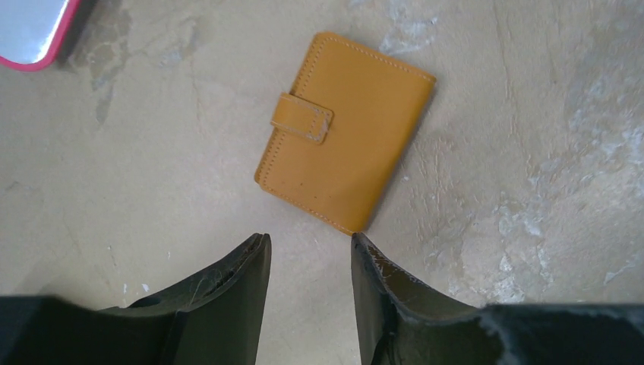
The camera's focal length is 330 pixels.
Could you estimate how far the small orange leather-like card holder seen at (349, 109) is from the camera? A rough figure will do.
19 centimetres

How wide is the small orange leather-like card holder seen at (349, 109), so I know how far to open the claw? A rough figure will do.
8 centimetres

